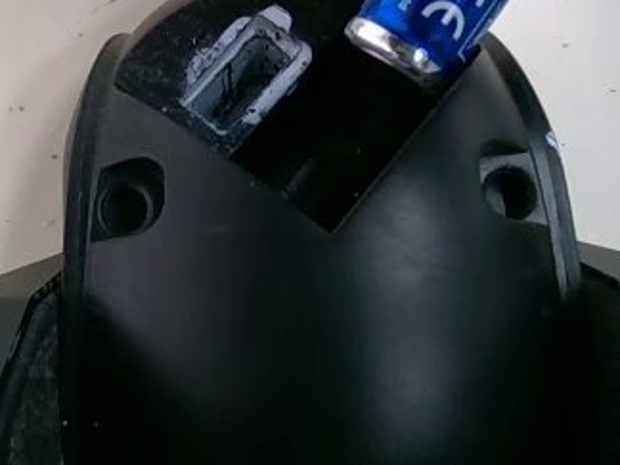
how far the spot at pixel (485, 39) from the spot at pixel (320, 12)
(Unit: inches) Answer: 0.8 inches
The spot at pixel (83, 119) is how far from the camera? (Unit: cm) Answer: The depth is 8.4 centimeters.
